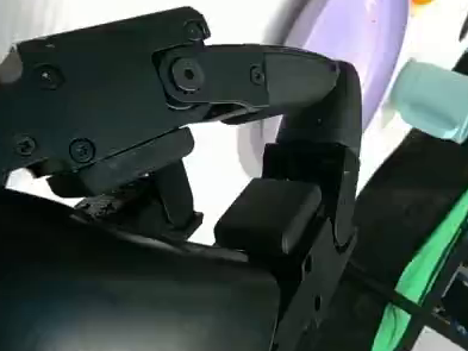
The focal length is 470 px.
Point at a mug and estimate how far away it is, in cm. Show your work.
Pixel: (437, 101)
Opposite edges: (426, 133), (447, 69)
Apparent size = sqrt((447 - 426)^2 + (133 - 69)^2) = 67 px
True size ≈ 8.0 cm
Distance = focal length * true size / apparent size = 470 * 8.0 / 67 = 56.1 cm
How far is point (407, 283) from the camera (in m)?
0.951
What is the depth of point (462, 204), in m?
1.027
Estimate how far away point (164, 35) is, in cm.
8.0
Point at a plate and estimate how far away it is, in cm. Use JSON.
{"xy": [354, 24], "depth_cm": 37.8}
